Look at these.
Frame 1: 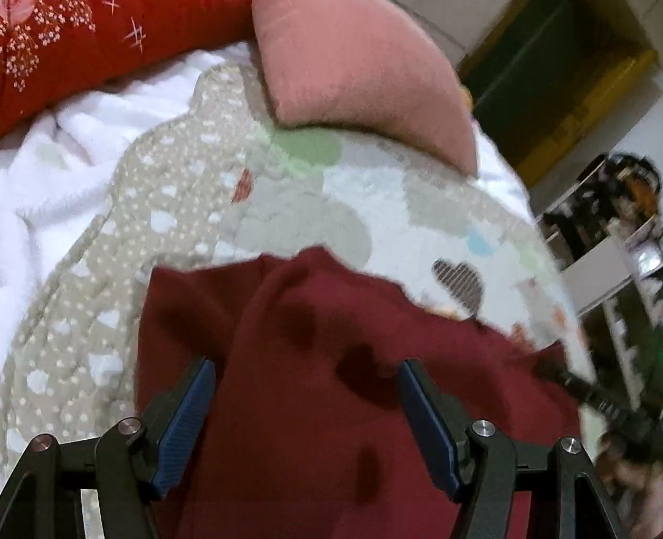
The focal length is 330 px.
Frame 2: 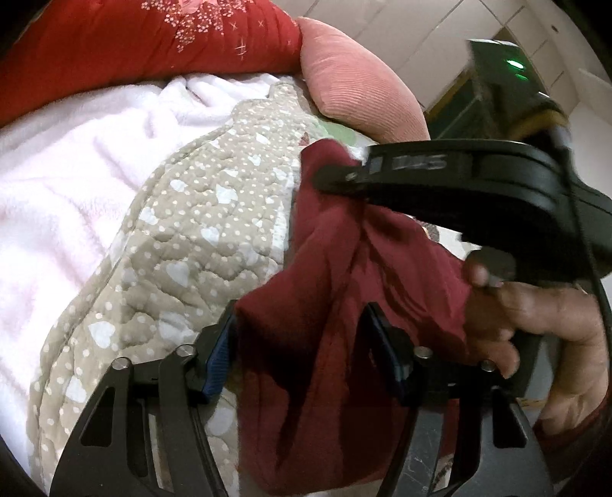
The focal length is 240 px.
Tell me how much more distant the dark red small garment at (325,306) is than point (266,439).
0.041 m
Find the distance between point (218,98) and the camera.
0.230 m
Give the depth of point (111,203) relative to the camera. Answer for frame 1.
0.162 m
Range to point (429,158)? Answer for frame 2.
0.068 m
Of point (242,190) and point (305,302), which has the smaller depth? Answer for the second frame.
Point (305,302)
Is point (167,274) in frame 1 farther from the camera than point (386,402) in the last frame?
Yes
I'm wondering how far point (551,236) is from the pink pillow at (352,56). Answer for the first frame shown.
2.324 m
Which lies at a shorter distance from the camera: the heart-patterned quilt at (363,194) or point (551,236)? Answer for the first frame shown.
The heart-patterned quilt at (363,194)
